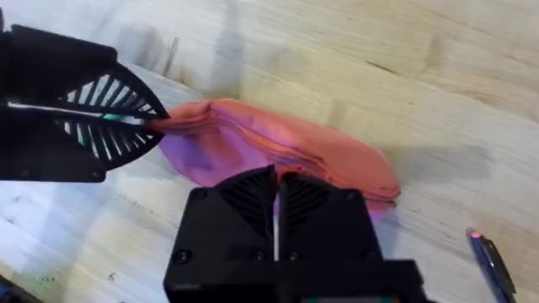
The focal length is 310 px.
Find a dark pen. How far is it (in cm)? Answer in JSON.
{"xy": [492, 258], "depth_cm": 26.2}
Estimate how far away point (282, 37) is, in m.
0.315
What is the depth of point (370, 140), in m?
0.294
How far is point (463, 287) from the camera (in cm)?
27.1
